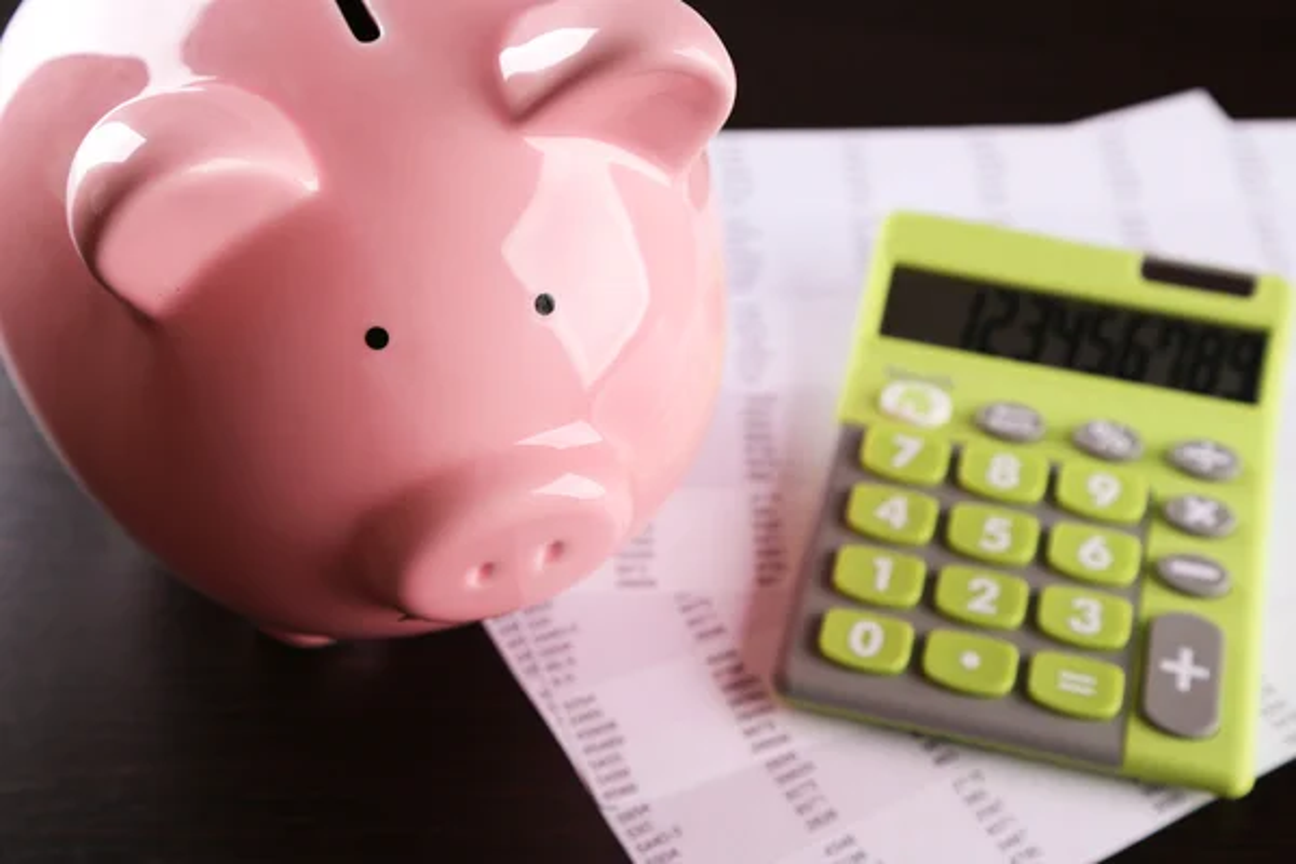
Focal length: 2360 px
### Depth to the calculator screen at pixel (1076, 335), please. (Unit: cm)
50.8 centimetres

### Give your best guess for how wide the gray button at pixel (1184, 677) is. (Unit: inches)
0.6 inches

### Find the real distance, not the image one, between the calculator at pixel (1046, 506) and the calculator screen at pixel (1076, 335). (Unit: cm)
4.5 centimetres

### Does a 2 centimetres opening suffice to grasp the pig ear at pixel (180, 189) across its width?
No

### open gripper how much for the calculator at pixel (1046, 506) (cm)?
9.1 centimetres

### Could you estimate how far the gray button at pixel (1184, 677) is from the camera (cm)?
45.6 centimetres

